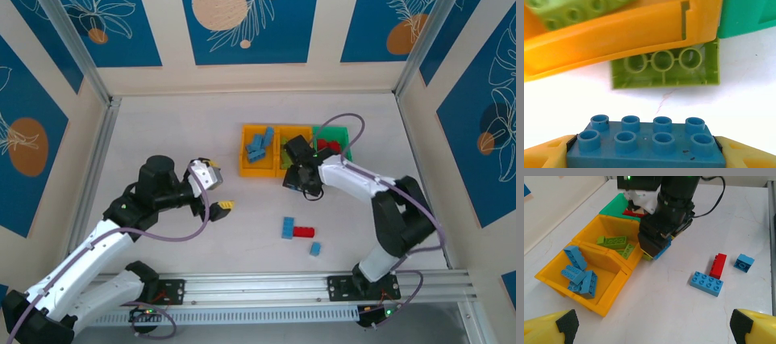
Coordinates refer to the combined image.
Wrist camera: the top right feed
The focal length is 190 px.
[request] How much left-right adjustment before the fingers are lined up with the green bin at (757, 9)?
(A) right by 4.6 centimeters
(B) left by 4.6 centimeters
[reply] (A)
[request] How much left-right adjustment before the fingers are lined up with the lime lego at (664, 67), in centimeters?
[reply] Right by 1.2 centimeters.
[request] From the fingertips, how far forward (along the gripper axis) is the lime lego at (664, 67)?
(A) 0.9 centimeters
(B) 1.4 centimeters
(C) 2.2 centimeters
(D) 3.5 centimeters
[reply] (D)
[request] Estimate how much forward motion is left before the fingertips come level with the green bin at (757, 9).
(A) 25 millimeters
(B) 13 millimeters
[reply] (B)
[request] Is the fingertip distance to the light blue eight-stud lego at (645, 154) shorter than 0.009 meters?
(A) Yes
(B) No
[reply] (B)
